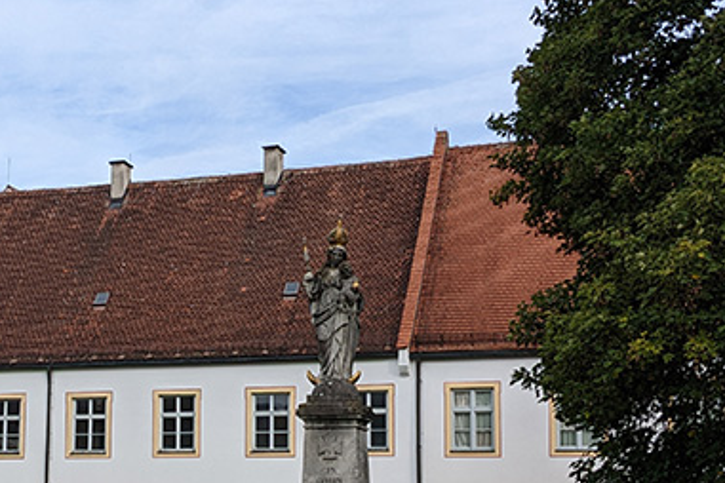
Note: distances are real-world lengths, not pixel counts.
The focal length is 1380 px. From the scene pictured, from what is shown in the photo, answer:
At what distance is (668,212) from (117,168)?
82.9 feet

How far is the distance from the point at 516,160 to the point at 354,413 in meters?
4.68

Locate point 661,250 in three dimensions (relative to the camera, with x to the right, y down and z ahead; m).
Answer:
(2.74, 0.09, 13.25)

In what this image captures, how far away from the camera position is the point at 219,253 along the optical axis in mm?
33749

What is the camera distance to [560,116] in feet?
52.2

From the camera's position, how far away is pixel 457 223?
32.7 metres

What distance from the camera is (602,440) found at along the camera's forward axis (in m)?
16.7

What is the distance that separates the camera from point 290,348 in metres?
31.0

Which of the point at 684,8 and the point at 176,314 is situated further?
the point at 176,314

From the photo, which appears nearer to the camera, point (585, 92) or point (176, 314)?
point (585, 92)

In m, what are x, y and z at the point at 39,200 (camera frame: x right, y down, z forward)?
(-8.85, -1.15, 37.23)

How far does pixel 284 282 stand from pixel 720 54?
18871 mm

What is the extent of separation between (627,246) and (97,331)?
21052 mm

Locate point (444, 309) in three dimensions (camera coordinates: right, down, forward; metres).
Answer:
(1.78, 1.51, 30.94)

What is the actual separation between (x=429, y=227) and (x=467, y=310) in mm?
2618

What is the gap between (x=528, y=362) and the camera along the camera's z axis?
97.1 feet

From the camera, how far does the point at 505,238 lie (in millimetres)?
31936

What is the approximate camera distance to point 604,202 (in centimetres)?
1529

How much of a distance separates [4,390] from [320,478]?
67.9 ft

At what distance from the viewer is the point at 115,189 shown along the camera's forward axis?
36679 millimetres
